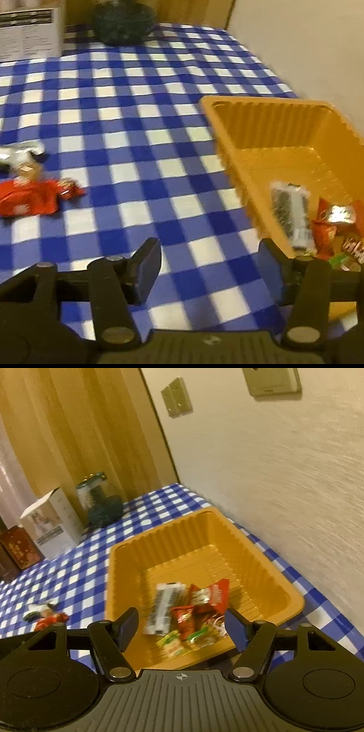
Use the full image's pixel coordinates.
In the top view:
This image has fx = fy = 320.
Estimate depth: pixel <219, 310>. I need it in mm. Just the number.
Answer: 251
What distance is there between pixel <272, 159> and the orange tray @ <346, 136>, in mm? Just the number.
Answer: 110
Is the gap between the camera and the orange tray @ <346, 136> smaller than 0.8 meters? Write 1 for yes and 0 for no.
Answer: 1
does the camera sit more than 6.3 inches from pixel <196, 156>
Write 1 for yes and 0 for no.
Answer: 1
